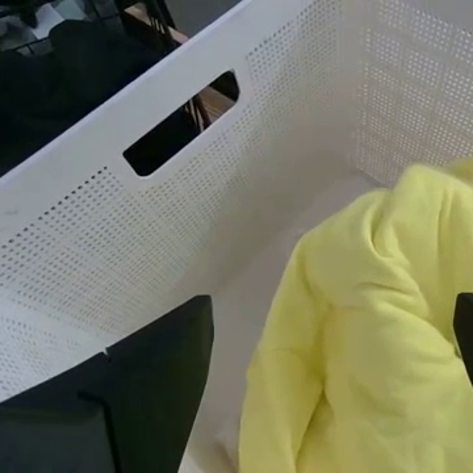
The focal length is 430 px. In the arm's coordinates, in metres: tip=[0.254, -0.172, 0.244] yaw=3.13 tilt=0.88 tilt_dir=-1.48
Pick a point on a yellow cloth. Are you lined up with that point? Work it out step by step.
Yellow cloth: at (400, 309)
Going straight down, the gripper lands at: (353, 390)
Error right in the picture ≈ 0.026 m
Error up in the picture ≈ 0.034 m
Picture right, in the arm's axes = (cos(yaw), sin(yaw)) = (cos(3.13), sin(3.13)) = (-1.000, 0.012)
Picture up, in the arm's axes = (-sin(yaw), cos(yaw)) = (-0.012, -1.000)
Move = error right × picture right + error up × picture up = 0.026 × (-1.000, 0.012) + 0.034 × (-0.012, -1.000) = (-0.026, -0.034) m
Target = tip + move = (0.254, -0.172) + (-0.026, -0.034) = (0.228, -0.206) m
Length of the move = √((-0.026)² + (-0.034)²) = 0.043 m
Lined up (within 0.02 m)? 0.043 ≥ 0.02, so no
